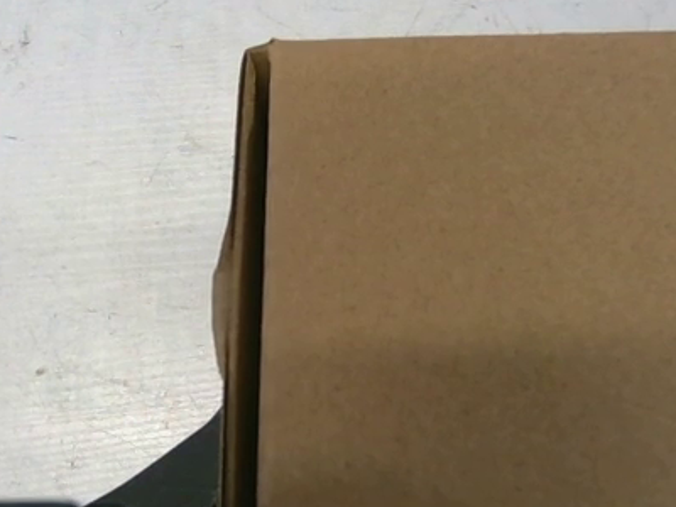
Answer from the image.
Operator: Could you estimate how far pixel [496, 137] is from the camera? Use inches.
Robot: 2.9
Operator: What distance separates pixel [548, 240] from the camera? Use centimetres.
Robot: 6.8
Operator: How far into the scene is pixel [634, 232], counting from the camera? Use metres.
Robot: 0.069
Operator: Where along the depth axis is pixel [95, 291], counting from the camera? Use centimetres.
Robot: 25.0
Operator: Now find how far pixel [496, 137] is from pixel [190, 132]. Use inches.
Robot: 8.6
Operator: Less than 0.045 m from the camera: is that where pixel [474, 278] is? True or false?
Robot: false
